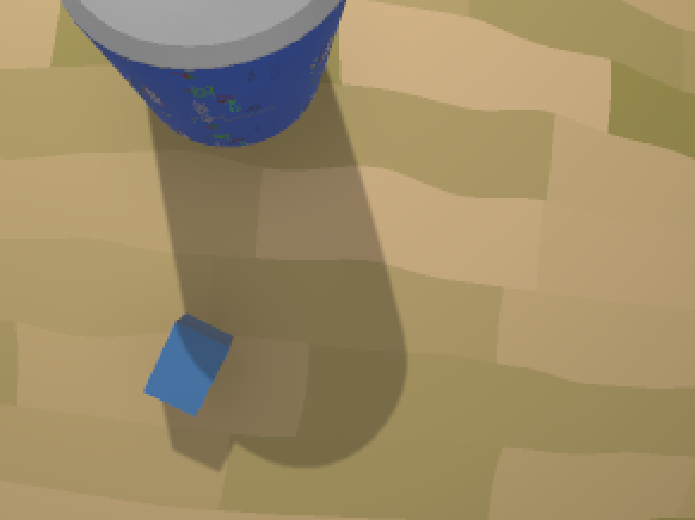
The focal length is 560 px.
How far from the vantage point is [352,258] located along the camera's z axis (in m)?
0.230

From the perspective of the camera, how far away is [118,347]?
21.7 cm

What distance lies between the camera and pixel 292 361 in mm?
228

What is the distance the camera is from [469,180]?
0.237 m

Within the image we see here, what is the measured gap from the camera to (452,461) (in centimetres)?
23.9

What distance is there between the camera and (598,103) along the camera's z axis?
0.805 ft

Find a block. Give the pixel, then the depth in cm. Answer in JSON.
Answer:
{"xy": [189, 363], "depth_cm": 19.6}

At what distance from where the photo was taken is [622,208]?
24.8 centimetres

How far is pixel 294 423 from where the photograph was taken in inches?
9.00
